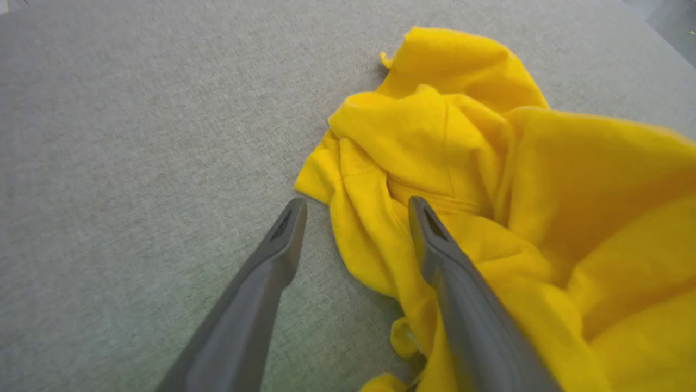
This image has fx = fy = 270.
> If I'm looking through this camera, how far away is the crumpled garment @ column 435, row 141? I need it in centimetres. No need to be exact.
about 11 cm
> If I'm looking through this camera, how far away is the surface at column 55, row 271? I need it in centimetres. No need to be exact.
about 10 cm
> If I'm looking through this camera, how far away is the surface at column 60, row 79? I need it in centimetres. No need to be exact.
about 14 cm
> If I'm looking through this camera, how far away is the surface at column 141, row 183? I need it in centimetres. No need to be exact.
about 12 cm
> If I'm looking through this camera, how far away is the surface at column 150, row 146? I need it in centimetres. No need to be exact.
about 13 cm
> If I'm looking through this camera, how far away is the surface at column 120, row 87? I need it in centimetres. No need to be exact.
about 14 cm
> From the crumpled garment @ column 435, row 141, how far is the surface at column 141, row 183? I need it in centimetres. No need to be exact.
about 13 cm
